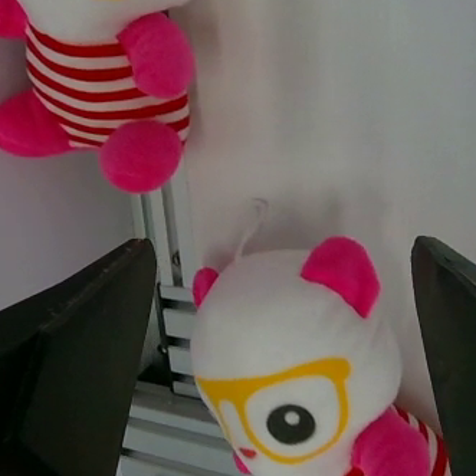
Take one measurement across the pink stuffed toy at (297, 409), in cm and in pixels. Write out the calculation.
Actual span ~ 8.8 cm
Edges: (226, 438), (400, 369)
Span in pixels = sqrt((400 - 226)**2 + (438 - 369)**2) = 187 px
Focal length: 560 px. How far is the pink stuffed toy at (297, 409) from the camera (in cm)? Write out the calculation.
Depth = focal length * actual span / span in pixels = 560 * 8.8 / 187 = 26.4 cm
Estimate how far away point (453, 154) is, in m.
0.275
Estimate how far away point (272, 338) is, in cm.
24.6
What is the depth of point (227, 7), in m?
0.299
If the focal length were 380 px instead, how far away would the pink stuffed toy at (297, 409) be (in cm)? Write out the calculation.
Depth = focal length * actual span / span in pixels = 380 * 8.8 / 187 = 17.9 cm
